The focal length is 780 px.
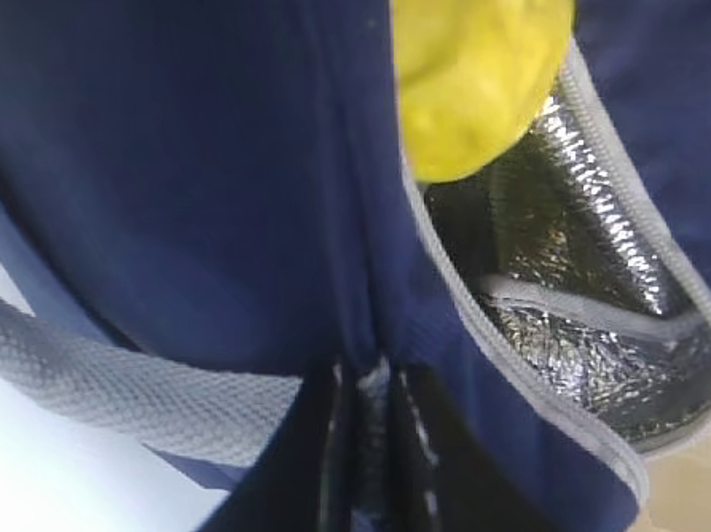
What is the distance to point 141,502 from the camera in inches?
12.13

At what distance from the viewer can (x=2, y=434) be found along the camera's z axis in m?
0.283

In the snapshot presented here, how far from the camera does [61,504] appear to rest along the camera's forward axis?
0.294 meters

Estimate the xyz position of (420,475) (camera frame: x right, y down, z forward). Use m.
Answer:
(0.007, 0.023, 0.087)

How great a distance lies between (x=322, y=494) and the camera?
8.4 cm

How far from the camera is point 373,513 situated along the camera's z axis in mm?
110

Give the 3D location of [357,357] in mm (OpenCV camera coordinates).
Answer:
(0, 13, 115)

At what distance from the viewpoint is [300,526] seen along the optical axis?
7.7cm

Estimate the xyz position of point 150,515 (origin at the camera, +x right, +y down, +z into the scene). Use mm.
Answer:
(-79, 96, 311)

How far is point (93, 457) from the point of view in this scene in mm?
299

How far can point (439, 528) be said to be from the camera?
7.7 cm

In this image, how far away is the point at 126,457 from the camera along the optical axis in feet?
0.998
